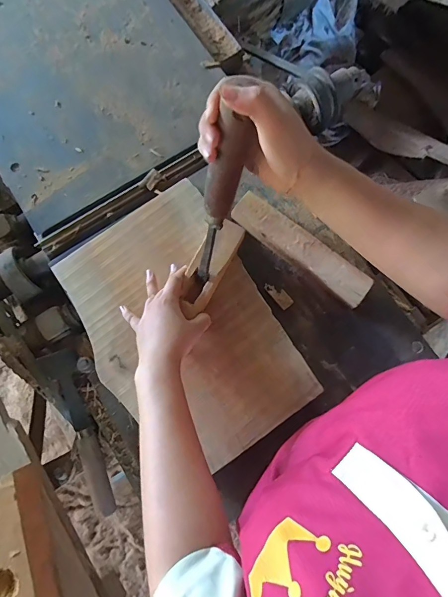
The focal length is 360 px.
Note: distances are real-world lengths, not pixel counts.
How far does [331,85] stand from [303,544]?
65.0cm

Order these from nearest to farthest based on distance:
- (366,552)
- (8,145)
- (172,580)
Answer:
(366,552) → (172,580) → (8,145)

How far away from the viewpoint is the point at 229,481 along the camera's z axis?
493 mm

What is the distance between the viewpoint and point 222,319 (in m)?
0.50

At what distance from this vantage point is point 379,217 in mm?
316

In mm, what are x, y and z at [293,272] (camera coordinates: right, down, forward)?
(104, -39, 544)

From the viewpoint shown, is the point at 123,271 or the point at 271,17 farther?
the point at 271,17

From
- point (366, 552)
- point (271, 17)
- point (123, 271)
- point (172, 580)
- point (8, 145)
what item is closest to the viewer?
point (366, 552)

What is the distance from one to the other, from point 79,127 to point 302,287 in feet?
1.46

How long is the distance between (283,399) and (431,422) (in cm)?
26.9

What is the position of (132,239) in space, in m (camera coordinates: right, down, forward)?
(-0.132, -0.085, 0.525)

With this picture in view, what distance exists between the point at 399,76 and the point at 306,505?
1387mm

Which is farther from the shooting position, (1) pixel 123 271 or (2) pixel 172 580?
(1) pixel 123 271

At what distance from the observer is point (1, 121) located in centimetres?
59.6

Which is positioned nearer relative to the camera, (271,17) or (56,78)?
(56,78)

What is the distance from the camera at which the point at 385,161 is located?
45.19 inches

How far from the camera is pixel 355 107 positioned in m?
1.13

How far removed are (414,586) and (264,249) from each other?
434 mm

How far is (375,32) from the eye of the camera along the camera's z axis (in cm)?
135.3

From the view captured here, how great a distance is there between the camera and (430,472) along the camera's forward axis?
0.671 feet

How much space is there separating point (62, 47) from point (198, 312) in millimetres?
539

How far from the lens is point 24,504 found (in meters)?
0.40

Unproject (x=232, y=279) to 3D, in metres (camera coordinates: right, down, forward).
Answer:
(0.012, -0.027, 0.516)
